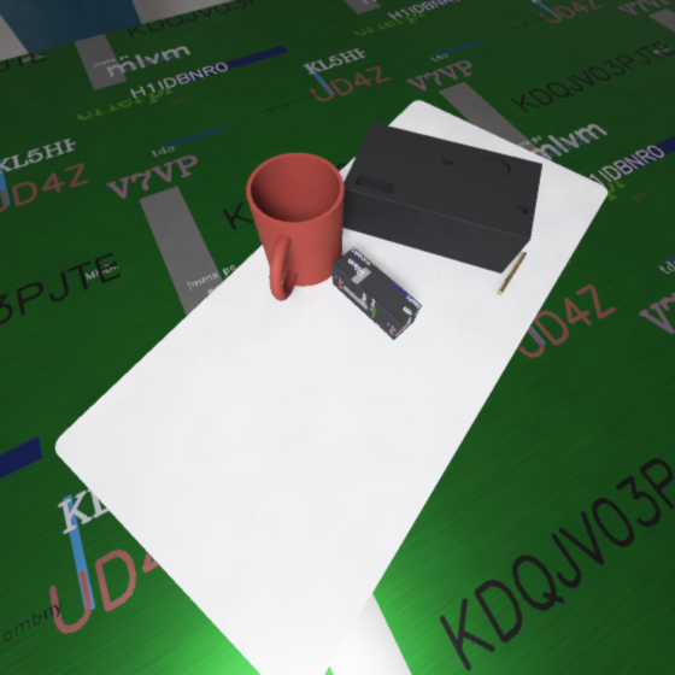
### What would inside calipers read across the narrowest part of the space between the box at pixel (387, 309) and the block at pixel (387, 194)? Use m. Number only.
0.043

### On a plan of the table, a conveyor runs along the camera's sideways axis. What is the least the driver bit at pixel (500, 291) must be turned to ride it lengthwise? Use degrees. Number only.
54

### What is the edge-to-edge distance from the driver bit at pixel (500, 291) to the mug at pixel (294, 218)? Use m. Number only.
0.147

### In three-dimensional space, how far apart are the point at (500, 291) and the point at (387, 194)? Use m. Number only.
0.134

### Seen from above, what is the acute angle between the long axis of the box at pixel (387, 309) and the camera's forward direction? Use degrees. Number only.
45

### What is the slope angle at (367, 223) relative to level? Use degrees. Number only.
90

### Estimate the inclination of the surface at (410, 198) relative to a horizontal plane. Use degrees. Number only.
1

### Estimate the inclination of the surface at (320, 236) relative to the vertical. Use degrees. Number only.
0

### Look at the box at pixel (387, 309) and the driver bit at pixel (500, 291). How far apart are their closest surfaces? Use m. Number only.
0.085

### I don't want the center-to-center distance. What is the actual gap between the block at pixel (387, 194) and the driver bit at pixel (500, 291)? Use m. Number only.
0.005

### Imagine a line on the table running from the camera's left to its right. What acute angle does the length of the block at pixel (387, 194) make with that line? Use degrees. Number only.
20

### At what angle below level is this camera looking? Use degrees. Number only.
68

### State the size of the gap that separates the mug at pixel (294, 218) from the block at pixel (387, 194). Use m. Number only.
0.012

